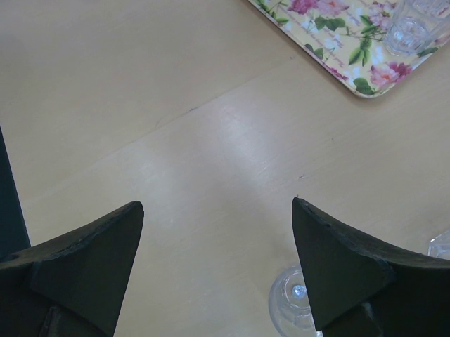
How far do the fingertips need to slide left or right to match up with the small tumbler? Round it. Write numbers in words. Twenty-four centimetres to the right
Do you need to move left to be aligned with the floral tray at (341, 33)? Nope
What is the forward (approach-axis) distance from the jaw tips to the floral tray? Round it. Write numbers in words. Twenty-seven centimetres
